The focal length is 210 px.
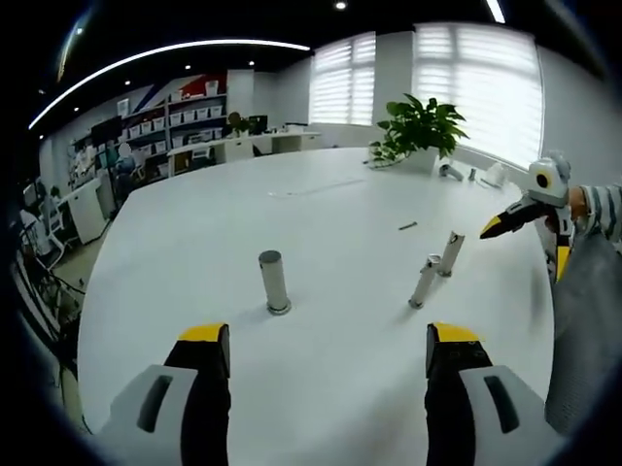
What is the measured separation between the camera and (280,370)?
13.9 centimetres

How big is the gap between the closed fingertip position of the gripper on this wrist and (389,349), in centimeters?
8.1

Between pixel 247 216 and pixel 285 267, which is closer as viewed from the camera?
pixel 285 267

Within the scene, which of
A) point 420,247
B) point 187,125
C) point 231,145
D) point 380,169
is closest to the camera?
point 420,247

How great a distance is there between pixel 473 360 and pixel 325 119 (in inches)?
163.17

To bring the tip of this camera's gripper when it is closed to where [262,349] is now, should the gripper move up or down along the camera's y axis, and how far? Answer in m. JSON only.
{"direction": "down", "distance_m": 0.039}

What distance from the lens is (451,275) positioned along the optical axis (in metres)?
0.240

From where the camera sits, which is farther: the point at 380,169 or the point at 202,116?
the point at 202,116

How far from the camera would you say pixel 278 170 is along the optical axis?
0.689 meters

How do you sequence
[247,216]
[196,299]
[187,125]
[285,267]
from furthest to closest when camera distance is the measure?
[187,125] → [247,216] → [285,267] → [196,299]

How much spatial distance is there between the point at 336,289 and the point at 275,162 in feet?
2.442

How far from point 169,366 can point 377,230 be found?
0.332 m

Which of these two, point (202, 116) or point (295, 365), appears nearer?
point (295, 365)

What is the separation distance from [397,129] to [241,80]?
17.051 feet

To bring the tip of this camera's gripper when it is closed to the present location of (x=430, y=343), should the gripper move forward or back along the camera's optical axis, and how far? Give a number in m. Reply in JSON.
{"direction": "back", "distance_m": 0.024}

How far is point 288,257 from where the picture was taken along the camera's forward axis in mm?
270

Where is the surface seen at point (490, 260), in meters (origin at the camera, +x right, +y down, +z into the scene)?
(0.287, 0.041, 0.269)

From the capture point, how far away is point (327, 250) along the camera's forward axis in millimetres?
286

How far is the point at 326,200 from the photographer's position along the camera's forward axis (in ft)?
1.470

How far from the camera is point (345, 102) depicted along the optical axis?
9.837 ft

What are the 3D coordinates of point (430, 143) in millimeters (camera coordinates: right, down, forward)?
(440, -392, 711)

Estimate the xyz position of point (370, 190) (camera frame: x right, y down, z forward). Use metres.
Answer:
(0.122, -0.122, 0.521)

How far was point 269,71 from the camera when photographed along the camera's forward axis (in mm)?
4022

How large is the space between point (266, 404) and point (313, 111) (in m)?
4.452

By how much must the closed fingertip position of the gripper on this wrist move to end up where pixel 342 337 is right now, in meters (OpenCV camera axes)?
(0.013, 0.032, 0.055)

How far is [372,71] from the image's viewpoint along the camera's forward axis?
2.354 m

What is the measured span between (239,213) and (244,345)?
286 mm
